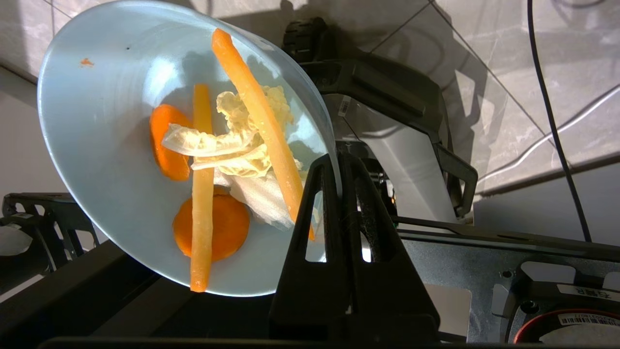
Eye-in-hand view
For this image, determine the depth of pixel (264, 15). Give it in cm.
Answer: 65.1 cm
Please compare pixel (586, 254) and pixel (449, 85) and say which is nearer to the camera.
Answer: pixel (586, 254)
Tell me how far into the scene pixel (563, 110) sits, measured from the camera. Give it in cm.
Answer: 64.7 cm
